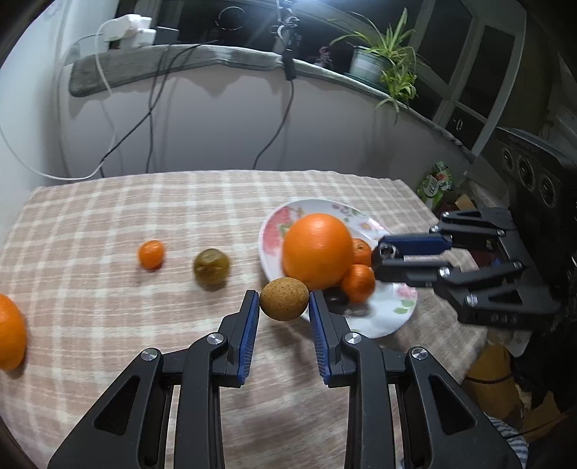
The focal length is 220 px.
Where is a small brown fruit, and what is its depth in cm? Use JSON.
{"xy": [284, 298], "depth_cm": 11.4}
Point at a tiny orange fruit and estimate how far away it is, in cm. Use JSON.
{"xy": [152, 253], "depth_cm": 17.5}
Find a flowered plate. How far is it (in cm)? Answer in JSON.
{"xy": [393, 318], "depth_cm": 18.1}
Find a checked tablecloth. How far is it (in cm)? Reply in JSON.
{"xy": [108, 217], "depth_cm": 20.3}
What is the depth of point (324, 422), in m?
0.126
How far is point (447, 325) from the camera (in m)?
0.221
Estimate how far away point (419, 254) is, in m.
0.149
